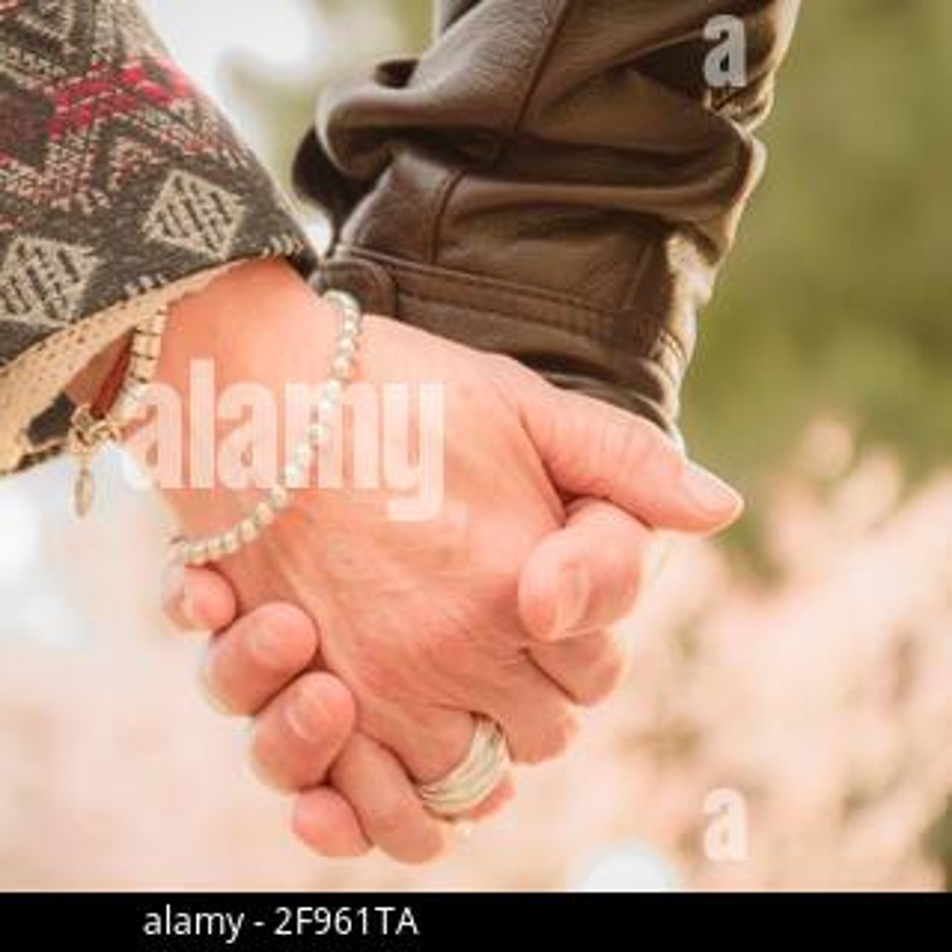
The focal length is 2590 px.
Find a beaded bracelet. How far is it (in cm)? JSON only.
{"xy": [298, 453], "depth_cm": 50.8}
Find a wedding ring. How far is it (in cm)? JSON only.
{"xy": [471, 774], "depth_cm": 55.5}
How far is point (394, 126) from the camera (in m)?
0.551
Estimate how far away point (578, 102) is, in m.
0.531
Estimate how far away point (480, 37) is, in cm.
53.4
